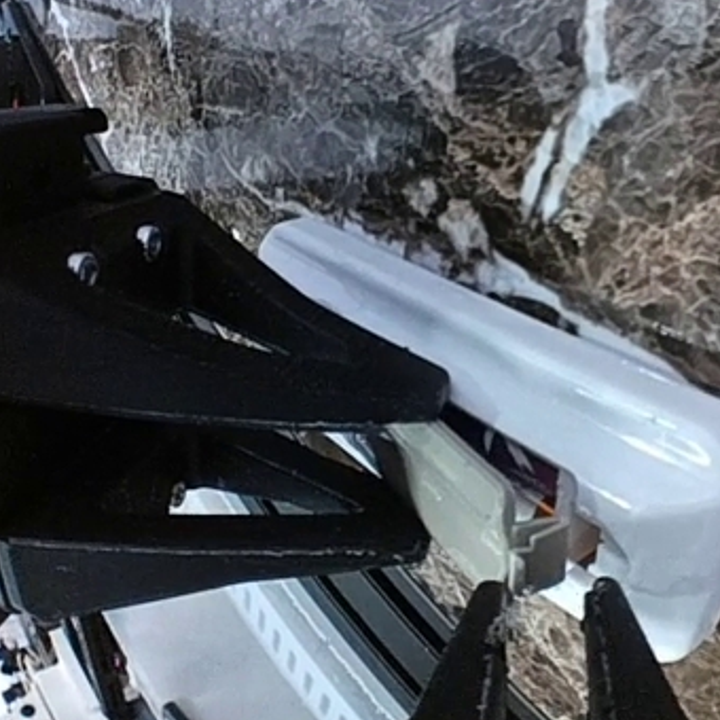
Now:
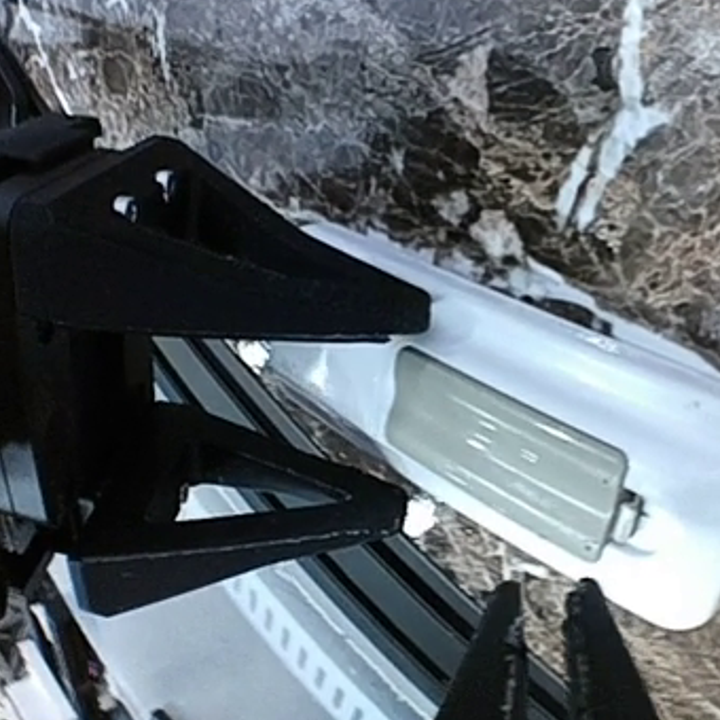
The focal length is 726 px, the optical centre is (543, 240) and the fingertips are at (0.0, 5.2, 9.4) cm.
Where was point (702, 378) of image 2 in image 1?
[671, 390]
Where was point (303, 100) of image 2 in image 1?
[288, 87]
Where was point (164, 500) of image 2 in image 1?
[138, 490]
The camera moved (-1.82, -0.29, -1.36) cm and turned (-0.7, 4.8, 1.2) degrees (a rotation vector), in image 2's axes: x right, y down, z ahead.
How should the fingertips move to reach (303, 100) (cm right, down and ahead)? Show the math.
In image 1: (288, 87)
Lens distortion: large, but it has little effect on this depth
Corrected for the turn = (288, 87) rotated by (0.7, -4.8, -1.2) degrees = (213, 79)
Parallax in x = 213 - 303 = -90 px
Pixels from centre = 213 - 543 = -330 px
Depth = (focal length * move right - pixels from centre * move ahead) / parallax = (726 * (-1.82) - (-330) * (-1.36)) / (-90) = (-1321.32 - 448.8) / (-90) = -1770.12 / (-90) = 19.7 cm
Right of the camera: about -6.8 cm
Down from the camera: about -4.0 cm
Offset = (right, down, depth) - fingertips = (-6.8, -4.0, 19.7) - (0.0, 5.2, 9.4) = (-6.8, -9.2, 10.3) cm
Between the fingers? no
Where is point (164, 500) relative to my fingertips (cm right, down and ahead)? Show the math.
In image 1: (138, 490)
Lens distortion: too large to triangulate
Depth by eye: about 15.0 cm
Right of the camera: about -9.1 cm
Down from the camera: about 6.2 cm
Offset = (right, down, depth) - fingertips = (-9.1, 6.2, 15.0) - (0.0, 5.2, 9.4) = (-9.1, 1.0, 5.6) cm
Between the fingers? no
